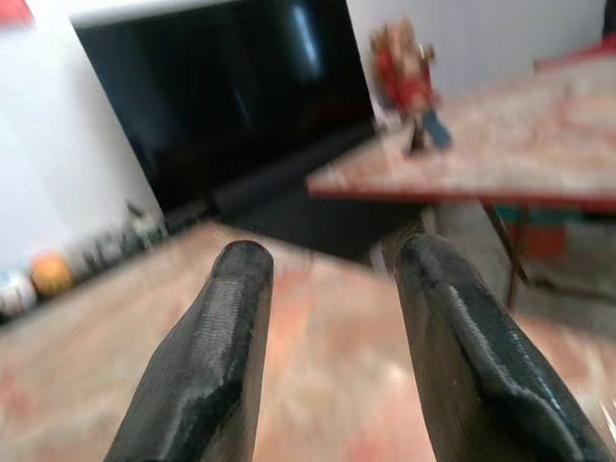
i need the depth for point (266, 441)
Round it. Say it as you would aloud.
Twenty-nine centimetres
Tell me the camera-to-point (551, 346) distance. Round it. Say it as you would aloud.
Twenty-nine centimetres
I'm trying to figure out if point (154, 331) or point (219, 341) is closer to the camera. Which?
Point (219, 341)
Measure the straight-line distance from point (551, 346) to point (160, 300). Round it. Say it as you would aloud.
Forty-eight centimetres
